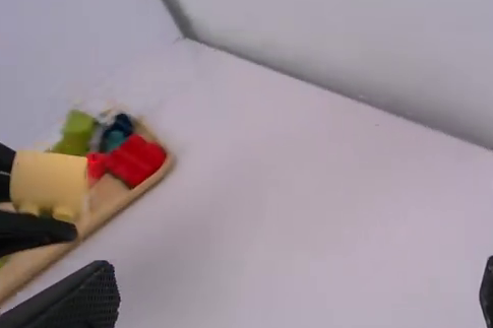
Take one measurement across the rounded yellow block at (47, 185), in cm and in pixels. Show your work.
Real size ≈ 2.9 cm
Edges: (45, 208), (52, 154)
Size in the image = sqrt((52 - 45)^2 + (208 - 154)^2) = 54 px
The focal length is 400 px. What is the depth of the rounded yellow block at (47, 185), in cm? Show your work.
Depth = focal length * real size / size in the image = 400 * 2.9 / 54 = 21.5 cm
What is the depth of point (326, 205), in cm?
37.3
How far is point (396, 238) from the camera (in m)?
0.321
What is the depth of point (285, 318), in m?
0.302
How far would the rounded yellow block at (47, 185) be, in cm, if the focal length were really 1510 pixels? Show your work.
Depth = focal length * real size / size in the image = 1510 * 2.9 / 54 = 81.1 cm
